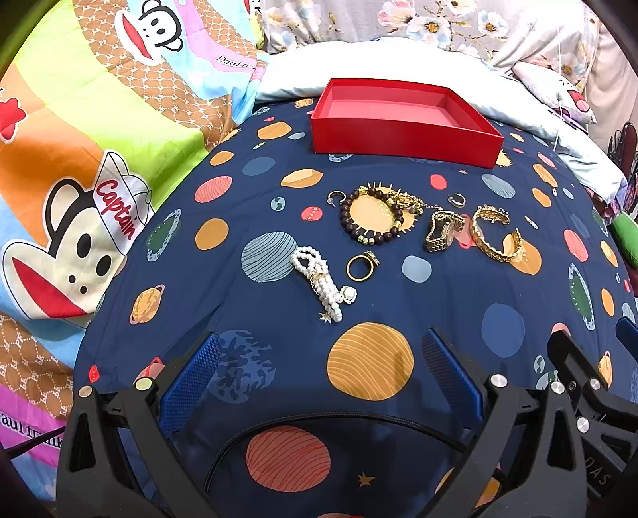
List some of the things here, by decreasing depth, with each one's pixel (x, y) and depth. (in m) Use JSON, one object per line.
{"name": "red box", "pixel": [353, 116], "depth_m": 0.352}
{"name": "gold ring", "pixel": [457, 200], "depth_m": 0.220}
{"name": "gold chain bracelet", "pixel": [414, 205], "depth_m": 0.216}
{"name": "gold bangle", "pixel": [492, 214], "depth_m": 0.202}
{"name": "gold bangle", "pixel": [447, 222], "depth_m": 0.194}
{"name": "gold ring", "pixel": [368, 256], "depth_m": 0.185}
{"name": "white pearl bracelet", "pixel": [317, 272], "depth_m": 0.172}

